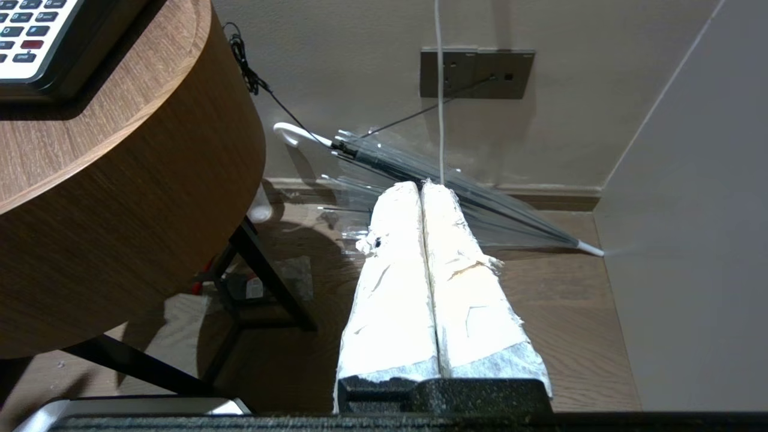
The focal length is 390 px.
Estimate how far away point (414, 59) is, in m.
0.620
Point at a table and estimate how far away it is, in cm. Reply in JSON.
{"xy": [120, 210], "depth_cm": 27.1}
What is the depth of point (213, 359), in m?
0.758
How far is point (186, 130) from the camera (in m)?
0.295
